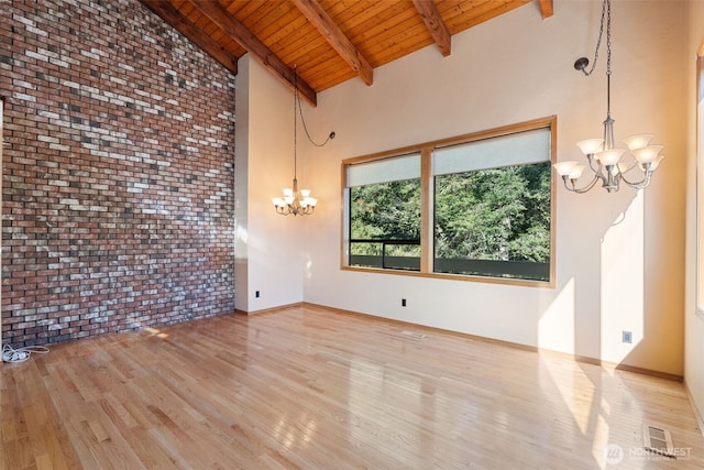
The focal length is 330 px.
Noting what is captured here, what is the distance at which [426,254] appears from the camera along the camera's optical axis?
466 centimetres

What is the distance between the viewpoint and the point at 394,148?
5012 mm

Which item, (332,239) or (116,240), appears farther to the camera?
(332,239)

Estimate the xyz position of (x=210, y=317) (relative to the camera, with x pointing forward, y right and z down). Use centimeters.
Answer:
(529, -224, 131)

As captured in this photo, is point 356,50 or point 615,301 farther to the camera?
point 356,50

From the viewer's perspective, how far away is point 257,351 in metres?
3.74

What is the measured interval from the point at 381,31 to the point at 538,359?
4583 mm

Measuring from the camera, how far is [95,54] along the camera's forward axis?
424 centimetres

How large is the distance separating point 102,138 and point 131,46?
4.48 ft

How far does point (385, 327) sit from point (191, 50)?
16.9 ft

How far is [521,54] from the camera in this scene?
3867mm

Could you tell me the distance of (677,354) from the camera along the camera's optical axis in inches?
118

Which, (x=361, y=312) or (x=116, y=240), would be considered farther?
(x=361, y=312)

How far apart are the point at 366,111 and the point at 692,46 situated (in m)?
3.70

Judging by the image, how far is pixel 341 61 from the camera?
5.32 m

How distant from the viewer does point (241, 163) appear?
5523 millimetres

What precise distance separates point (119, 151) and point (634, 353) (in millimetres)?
6331

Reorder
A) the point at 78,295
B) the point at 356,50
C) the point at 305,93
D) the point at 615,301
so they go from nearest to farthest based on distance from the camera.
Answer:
the point at 615,301 < the point at 78,295 < the point at 356,50 < the point at 305,93

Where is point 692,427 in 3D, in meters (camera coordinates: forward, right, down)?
(2.28, 2.33, 1.32)

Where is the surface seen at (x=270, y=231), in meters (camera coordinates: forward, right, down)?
(5.70, -1.40, -0.06)

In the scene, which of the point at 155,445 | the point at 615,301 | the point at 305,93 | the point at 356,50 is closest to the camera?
the point at 155,445

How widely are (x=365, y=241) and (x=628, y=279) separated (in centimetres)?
337

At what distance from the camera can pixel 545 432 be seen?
7.23 feet
